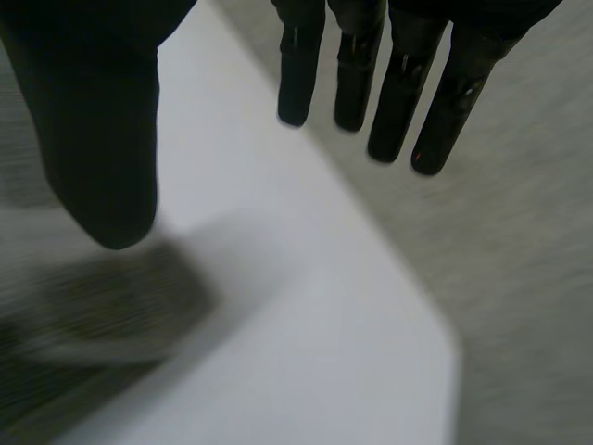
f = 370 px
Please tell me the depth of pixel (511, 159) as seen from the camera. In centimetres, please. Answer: about 52.7 cm
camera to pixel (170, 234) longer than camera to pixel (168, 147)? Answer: nope
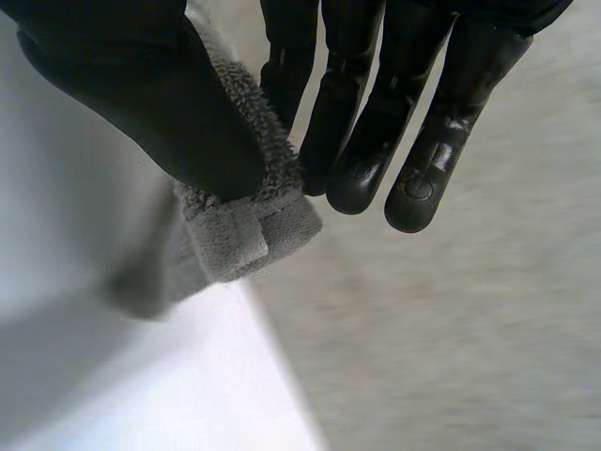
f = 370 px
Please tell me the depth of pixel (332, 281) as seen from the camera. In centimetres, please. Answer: about 58.0 cm
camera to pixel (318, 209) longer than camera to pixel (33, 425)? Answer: yep
